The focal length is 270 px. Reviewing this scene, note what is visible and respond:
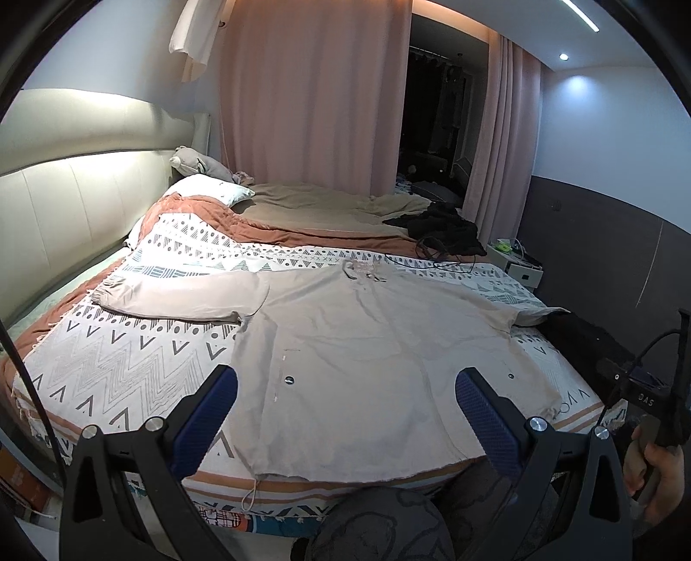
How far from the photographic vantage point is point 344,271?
853 mm

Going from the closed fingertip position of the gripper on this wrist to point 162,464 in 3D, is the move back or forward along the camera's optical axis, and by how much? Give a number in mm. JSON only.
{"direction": "back", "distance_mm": 83}

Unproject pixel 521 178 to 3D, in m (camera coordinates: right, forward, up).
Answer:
(1.472, 1.688, 0.941)

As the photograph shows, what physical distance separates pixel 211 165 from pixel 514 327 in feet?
5.226

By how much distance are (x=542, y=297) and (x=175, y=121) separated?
9.080ft

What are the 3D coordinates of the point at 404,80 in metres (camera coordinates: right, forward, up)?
(0.416, 1.344, 1.431)

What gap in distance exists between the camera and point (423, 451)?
0.303 m

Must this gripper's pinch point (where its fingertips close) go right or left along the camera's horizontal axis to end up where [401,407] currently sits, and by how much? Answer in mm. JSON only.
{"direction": "right", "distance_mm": 92}

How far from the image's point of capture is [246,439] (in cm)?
27.9

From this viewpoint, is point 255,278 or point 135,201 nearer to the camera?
point 255,278

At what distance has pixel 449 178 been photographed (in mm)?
2029

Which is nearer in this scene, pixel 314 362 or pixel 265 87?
pixel 314 362

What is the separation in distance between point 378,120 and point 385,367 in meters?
1.635

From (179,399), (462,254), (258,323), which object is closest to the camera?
(179,399)

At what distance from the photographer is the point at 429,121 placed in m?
1.802

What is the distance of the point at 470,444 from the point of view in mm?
318

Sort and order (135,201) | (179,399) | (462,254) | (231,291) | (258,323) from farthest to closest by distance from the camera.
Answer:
(462,254) → (135,201) → (231,291) → (258,323) → (179,399)

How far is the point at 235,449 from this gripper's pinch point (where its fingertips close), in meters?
0.260

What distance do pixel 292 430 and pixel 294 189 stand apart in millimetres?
1460

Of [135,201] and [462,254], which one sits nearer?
[135,201]

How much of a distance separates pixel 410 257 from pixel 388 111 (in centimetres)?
110.8

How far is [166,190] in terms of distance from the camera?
1073 millimetres

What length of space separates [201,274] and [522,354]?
0.907 m

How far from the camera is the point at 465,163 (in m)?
1.798

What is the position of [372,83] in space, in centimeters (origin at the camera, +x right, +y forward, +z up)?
(19.6, 133.9, 136.7)

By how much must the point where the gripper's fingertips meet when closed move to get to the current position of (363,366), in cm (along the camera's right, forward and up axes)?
(3.8, 33.6, -9.9)

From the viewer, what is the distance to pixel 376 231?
4.019 feet
